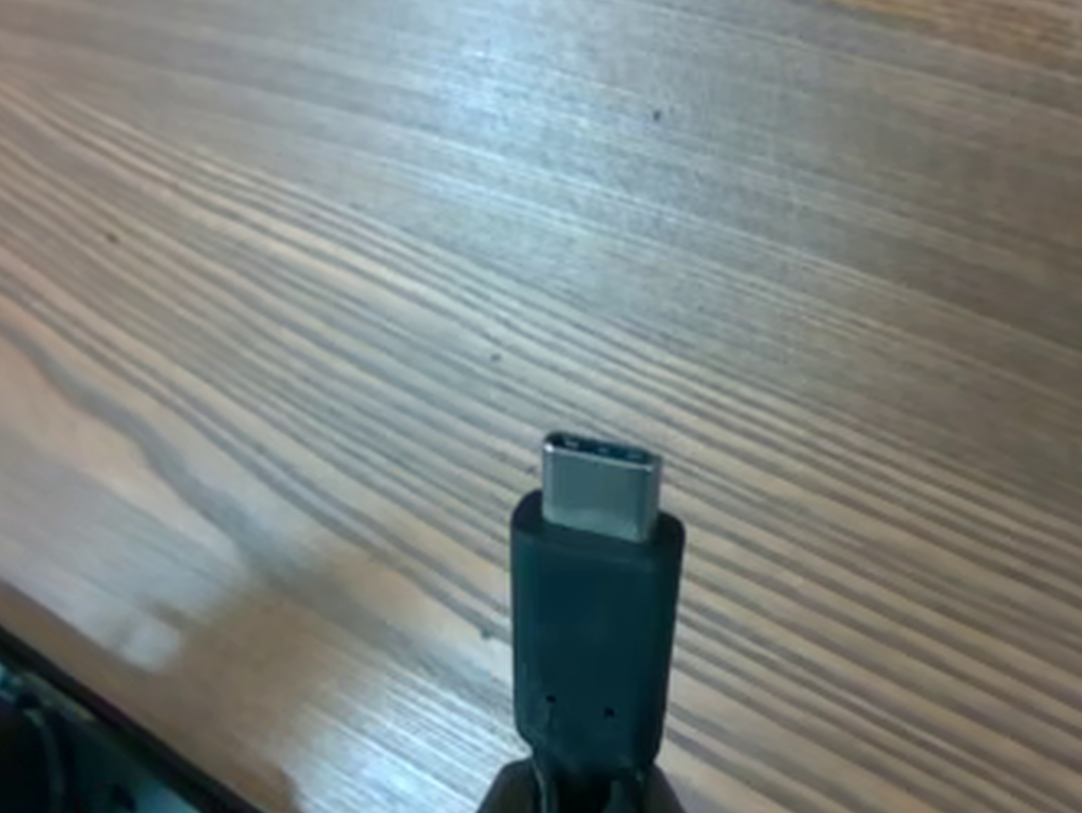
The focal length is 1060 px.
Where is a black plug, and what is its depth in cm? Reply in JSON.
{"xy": [599, 541], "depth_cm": 8.3}
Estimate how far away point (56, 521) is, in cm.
46.7
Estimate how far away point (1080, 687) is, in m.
0.301
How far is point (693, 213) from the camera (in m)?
0.356
